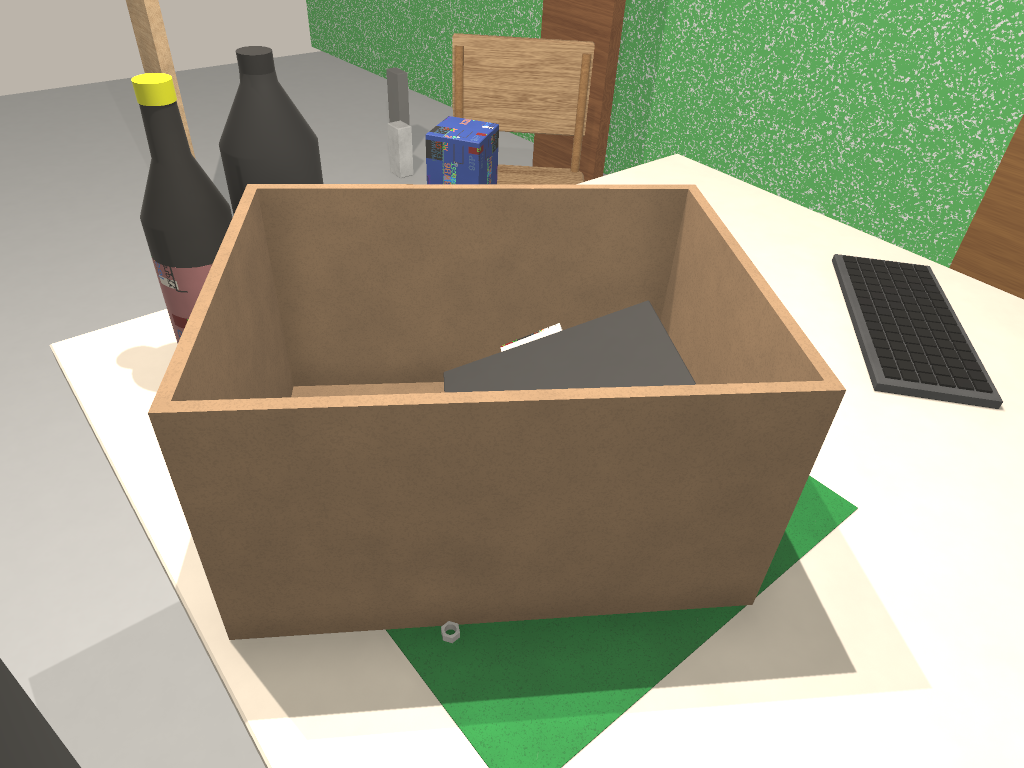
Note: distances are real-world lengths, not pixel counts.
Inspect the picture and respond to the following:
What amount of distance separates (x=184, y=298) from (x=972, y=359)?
845 millimetres

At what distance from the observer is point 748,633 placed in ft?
1.806

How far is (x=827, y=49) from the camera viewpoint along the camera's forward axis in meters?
2.534

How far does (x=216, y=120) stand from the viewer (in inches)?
151.27

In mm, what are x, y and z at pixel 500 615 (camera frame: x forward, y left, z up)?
(542, 9, -175)

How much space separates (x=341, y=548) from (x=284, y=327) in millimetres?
302

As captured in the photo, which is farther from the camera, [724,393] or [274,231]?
[274,231]

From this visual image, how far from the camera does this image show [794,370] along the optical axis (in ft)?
1.554

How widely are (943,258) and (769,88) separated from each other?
0.898 metres

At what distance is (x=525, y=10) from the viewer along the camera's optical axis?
3484 millimetres

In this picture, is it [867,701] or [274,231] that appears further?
[274,231]

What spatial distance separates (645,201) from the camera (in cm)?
65.8

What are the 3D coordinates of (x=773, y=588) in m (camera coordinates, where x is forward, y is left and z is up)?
(0.584, -0.213, -0.166)

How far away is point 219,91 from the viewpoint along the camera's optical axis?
13.826 feet

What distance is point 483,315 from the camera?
2.355ft

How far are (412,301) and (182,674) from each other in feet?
3.726

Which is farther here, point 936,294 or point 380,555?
point 936,294
